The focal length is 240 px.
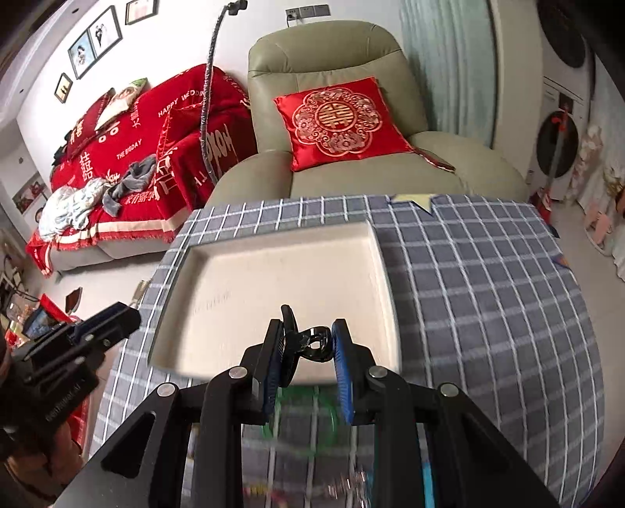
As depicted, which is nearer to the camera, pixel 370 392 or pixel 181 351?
pixel 370 392

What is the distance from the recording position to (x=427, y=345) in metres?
0.227

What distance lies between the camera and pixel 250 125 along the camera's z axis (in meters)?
1.181

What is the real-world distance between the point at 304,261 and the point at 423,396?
281 mm

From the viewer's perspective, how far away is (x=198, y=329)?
0.961 ft

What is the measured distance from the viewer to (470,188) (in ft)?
1.643

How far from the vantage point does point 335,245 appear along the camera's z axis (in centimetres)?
34.4

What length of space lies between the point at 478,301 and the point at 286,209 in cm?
34.7

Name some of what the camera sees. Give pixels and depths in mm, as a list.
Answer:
- tray (381, 274): 272 mm
- checked tablecloth (488, 313): 228 mm

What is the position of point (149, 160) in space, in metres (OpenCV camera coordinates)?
(-0.852, -0.579, 1.011)

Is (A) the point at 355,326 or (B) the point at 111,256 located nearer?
(A) the point at 355,326

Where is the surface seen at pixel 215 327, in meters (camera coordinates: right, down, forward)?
(-0.118, 0.078, 0.291)

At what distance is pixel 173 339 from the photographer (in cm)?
28.7

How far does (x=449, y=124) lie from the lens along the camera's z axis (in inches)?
30.83

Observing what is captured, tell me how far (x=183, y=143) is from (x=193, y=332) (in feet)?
2.618

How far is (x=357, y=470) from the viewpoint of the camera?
0.525 feet

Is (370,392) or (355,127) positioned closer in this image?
(370,392)

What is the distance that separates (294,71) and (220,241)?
916 millimetres
